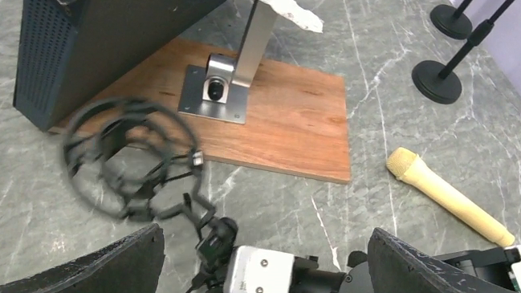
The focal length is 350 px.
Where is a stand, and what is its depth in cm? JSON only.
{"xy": [449, 20], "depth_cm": 83.1}
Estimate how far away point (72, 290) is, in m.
0.082
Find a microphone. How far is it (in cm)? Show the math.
Position in the image: (407, 167)
Opposite edges: (390, 155), (515, 239)
Size in pixels = sqrt((515 - 390)^2 + (239 - 155)^2) = 151 px
True size ≈ 23.5 cm
Depth = focal length * true size / size in pixels = 350 * 23.5 / 151 = 54.5 cm
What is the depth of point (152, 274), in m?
0.135
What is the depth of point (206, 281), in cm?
36.5
